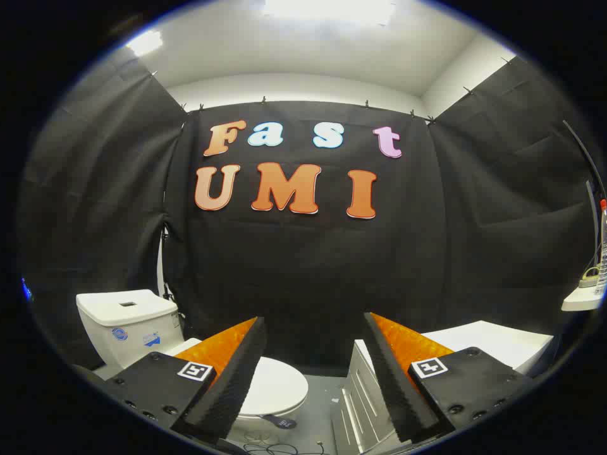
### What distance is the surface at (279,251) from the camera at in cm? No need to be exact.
Somewhere near 110 cm.

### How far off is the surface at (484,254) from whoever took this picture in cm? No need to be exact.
Maybe 83 cm.

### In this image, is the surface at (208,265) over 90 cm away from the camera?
yes

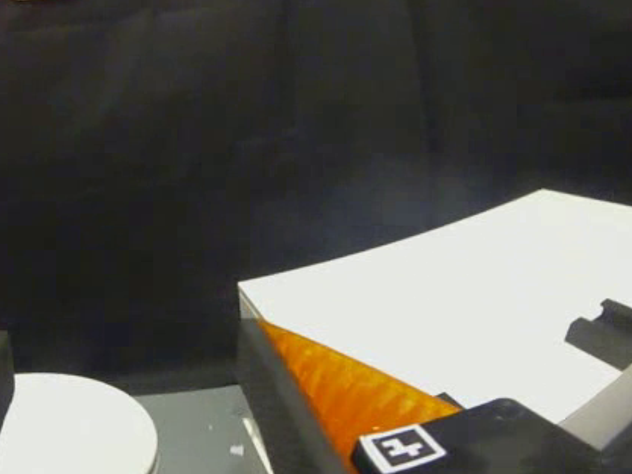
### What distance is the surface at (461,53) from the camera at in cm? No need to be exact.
Somewhere near 99 cm.

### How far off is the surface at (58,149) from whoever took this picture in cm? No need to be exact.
Maybe 78 cm.

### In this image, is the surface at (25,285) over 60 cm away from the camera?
yes

